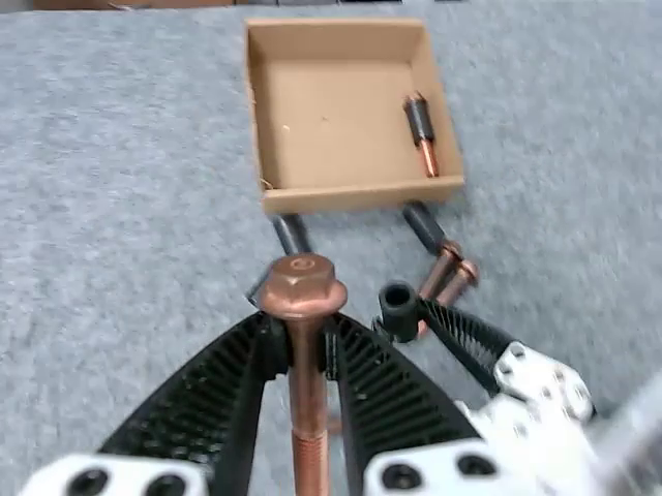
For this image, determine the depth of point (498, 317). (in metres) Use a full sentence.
In this image, the depth of point (498, 317) is roughly 0.36 m.
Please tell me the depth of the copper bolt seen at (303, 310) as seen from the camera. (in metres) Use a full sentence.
From the viewpoint of this photo, the copper bolt seen at (303, 310) is 0.12 m away.
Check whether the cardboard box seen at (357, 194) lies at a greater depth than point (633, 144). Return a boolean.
False
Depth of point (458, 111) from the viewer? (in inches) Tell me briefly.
The z-distance from the camera to point (458, 111) is 17 in.
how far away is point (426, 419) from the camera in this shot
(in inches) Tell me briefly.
Measured from the camera, point (426, 419) is 3 in away.
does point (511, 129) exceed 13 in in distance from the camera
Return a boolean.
True
